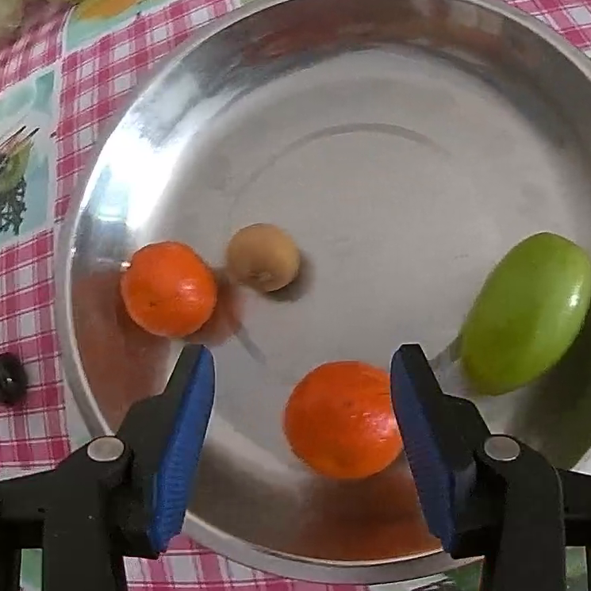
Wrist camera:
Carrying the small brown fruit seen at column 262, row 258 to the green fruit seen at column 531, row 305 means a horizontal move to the right in the frame.
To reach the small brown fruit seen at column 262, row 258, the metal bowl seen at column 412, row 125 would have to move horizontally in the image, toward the left.
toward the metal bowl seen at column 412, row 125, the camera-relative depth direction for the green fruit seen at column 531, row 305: farther
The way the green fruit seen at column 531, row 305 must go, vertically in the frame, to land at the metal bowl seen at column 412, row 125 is up.
